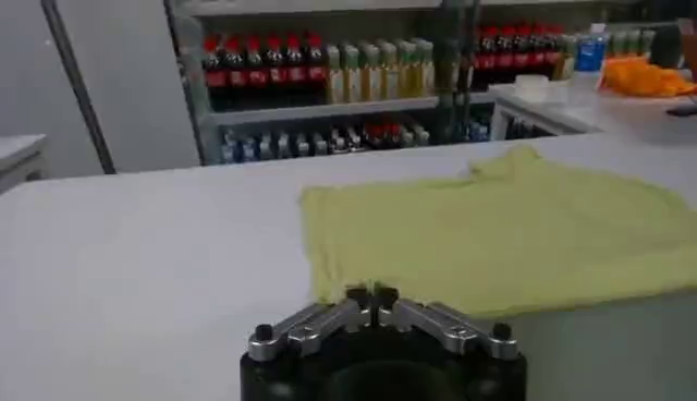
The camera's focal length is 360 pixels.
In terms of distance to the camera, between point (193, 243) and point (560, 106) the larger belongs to point (560, 106).
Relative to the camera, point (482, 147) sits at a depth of 72 cm.
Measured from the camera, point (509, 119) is 132 cm away.
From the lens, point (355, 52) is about 134 cm away.
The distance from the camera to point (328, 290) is 37 cm.
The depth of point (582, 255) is 40 cm.
